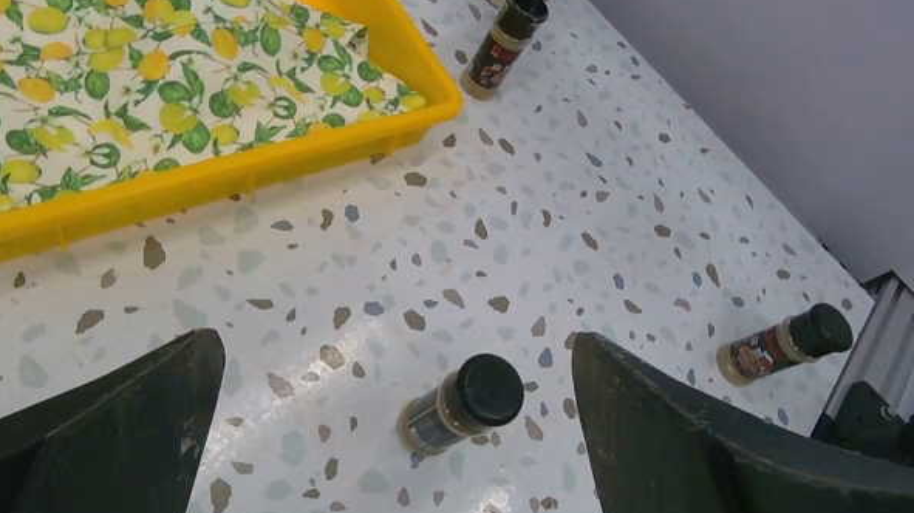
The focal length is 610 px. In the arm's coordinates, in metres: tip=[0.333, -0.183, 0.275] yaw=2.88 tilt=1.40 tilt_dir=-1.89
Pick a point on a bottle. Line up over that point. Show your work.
Bottle: at (818, 331)
Where the gripper would land: (261, 501)
Offset right in the image ≈ 0.395 m
Offset up in the image ≈ 0.129 m
Image right, in the arm's axes = (cos(yaw), sin(yaw)) = (cos(2.88), sin(2.88)) = (-0.966, 0.259)
Image up, in the arm's axes = (-sin(yaw), cos(yaw)) = (-0.259, -0.966)
Move = offset right * image right + offset up * image up = 0.395 * (-0.966, 0.259) + 0.129 * (-0.259, -0.966) = (-0.415, -0.022) m
Goal = tip + move = (0.333, -0.183) + (-0.415, -0.022) = (-0.082, -0.205) m
Distance to move = sqrt((-0.415)^2 + (-0.022)^2) = 0.416 m
Lined up already (within 0.02 m)? 0.416 >= 0.02, so no
